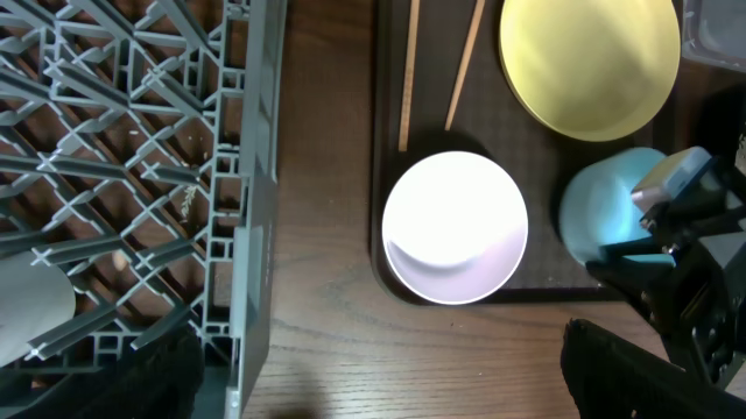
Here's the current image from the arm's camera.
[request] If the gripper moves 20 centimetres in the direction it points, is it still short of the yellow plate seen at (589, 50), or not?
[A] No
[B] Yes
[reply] B
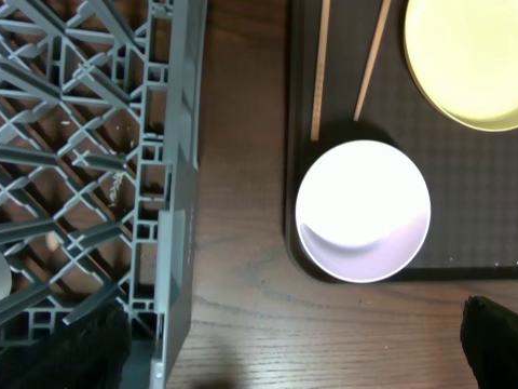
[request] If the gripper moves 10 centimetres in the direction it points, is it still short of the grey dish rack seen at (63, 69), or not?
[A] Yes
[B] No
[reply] A
